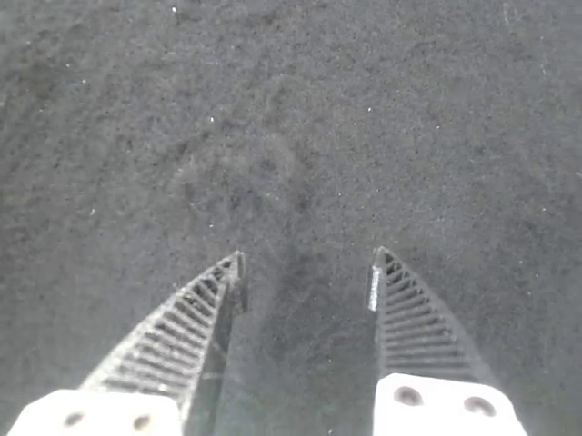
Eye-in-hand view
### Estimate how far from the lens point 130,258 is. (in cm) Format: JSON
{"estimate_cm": 14.3}

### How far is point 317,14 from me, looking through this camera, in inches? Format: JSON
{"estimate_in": 6.3}

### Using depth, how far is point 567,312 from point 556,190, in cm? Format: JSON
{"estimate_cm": 4.4}

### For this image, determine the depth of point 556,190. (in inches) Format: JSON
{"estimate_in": 6.0}

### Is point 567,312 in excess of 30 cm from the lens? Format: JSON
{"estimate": false}

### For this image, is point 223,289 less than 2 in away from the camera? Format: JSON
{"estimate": false}

